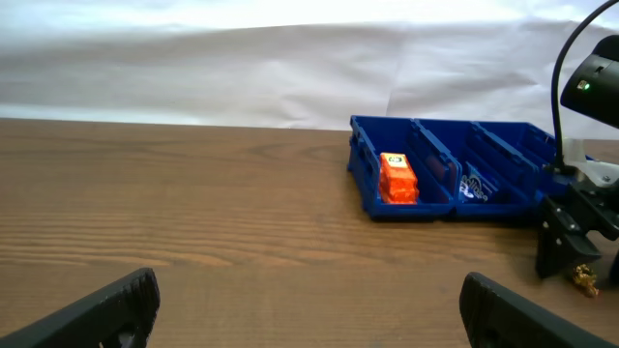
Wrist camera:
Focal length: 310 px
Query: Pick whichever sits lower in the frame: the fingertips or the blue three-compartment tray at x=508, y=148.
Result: The fingertips.
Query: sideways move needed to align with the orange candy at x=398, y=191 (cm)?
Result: 10.6 to the right
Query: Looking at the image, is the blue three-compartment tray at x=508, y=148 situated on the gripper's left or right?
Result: right
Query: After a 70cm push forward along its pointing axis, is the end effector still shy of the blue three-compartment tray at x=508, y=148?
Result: No.
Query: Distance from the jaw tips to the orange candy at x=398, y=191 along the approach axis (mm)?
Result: 290
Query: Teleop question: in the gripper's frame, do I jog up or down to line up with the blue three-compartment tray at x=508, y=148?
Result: down
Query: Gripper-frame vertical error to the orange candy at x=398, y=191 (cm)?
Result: 12.7 down
